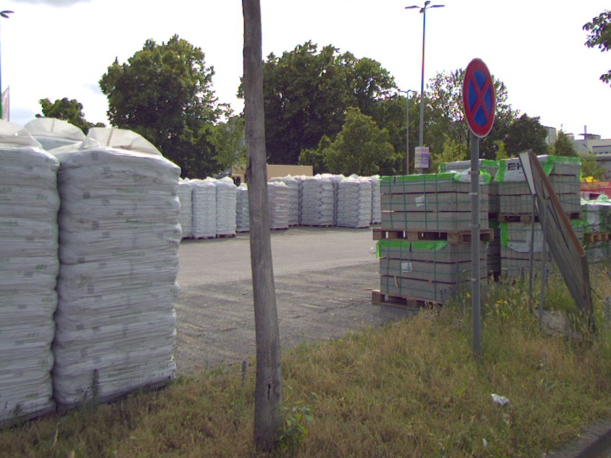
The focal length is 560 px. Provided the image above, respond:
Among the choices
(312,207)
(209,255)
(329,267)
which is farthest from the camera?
(312,207)

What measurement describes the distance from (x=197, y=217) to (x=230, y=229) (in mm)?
1380

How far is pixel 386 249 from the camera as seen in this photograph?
7.13 meters

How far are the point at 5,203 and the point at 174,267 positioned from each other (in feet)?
28.5

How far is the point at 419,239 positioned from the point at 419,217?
0.81 feet

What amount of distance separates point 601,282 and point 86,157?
6042 millimetres

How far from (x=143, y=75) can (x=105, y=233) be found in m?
64.3

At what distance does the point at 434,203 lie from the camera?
6.64m

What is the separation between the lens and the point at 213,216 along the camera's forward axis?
18.3 meters

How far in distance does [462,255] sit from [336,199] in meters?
17.8

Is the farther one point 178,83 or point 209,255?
point 178,83

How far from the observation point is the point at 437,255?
21.7 feet

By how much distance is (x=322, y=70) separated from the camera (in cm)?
7416

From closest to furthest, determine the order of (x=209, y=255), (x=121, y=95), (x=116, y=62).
(x=209, y=255) < (x=121, y=95) < (x=116, y=62)

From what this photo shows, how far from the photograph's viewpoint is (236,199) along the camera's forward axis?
1895 centimetres

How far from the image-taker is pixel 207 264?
1197 centimetres

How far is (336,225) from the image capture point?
24309mm

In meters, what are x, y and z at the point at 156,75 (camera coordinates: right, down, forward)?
(-17.96, -17.82, 65.73)

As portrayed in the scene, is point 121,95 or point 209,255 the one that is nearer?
point 209,255

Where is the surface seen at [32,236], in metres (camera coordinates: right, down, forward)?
(-1.58, 0.05, 3.14)

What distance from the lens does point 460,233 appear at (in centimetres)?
641

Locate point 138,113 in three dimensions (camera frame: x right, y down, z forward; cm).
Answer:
(-1982, -1323, 6475)

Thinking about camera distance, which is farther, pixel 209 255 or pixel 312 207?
pixel 312 207
